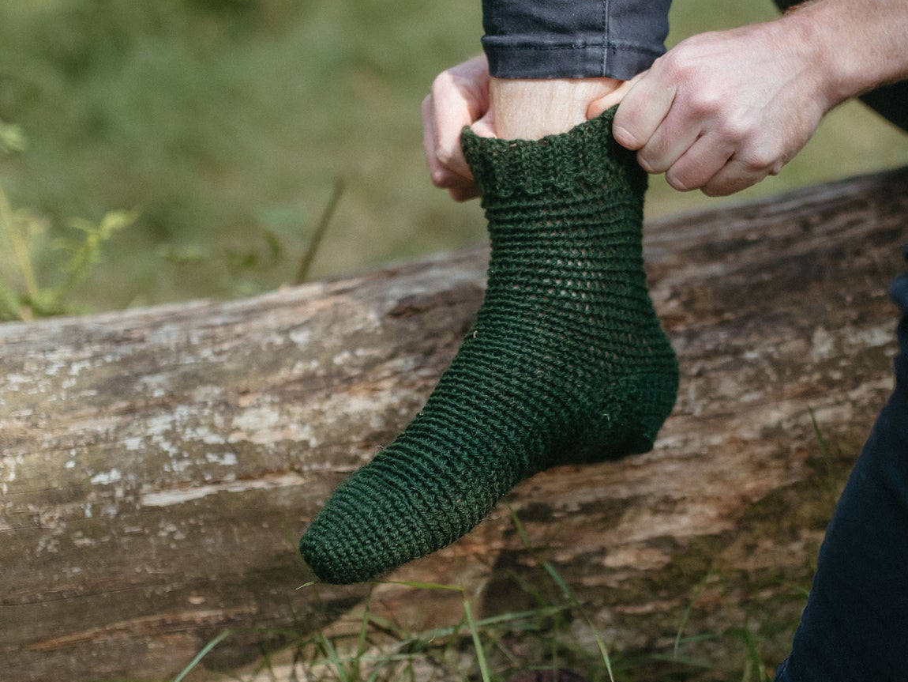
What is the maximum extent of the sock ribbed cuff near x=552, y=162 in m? 0.096
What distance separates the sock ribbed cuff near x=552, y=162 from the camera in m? 0.795
